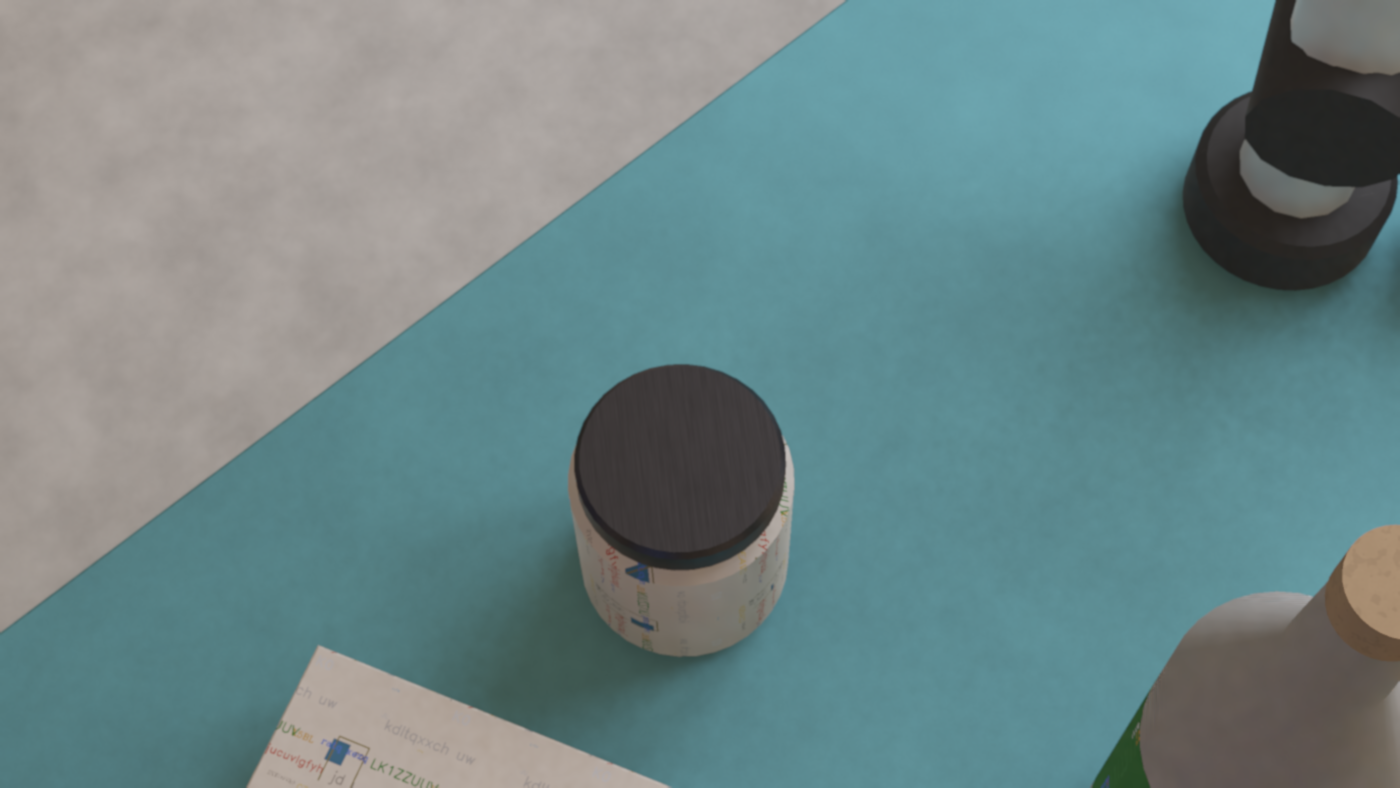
> Ranking the jar seen at [682, 509] and the point at [502, 205] by distance from the camera, which comes out farther?
the point at [502, 205]
> Where along the depth axis is the point at [632, 127], counting from the camera? Round it.
about 182 centimetres
> How much distance separates the camera from the point at [1265, 244]? Round it.
about 87 centimetres
> Distance of the point at [1203, 141] from camera < 160 centimetres?
yes
> What's the distance from my viewpoint to the point at [495, 362]? Round it.
about 89 centimetres
> What is the depth value of the point at [474, 785]? Round it.
about 76 centimetres
> How far do you reckon the point at [495, 362] is from the jar seen at [682, 509]? Round it.
about 17 centimetres
